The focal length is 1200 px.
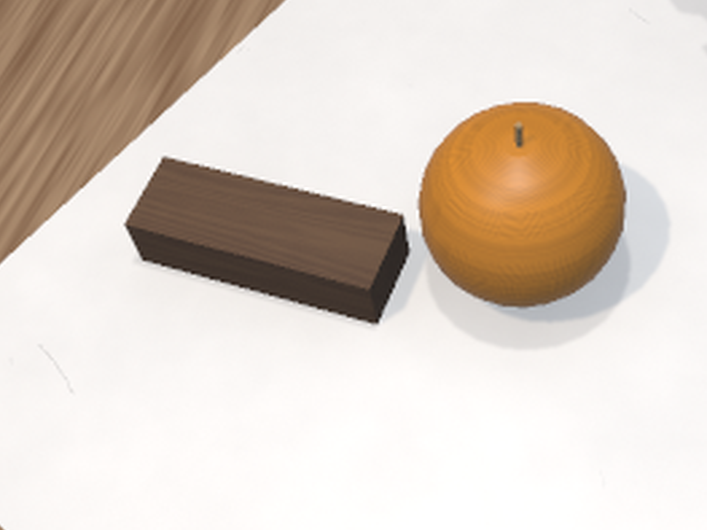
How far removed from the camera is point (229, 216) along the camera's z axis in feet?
1.568

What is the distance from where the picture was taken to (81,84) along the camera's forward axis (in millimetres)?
568

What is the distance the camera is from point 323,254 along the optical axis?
1.514 feet

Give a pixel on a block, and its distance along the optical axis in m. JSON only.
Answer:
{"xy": [270, 238], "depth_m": 0.469}

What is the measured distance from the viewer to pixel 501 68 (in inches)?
21.12

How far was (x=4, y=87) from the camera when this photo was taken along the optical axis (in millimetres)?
574

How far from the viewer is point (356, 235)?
0.464 metres
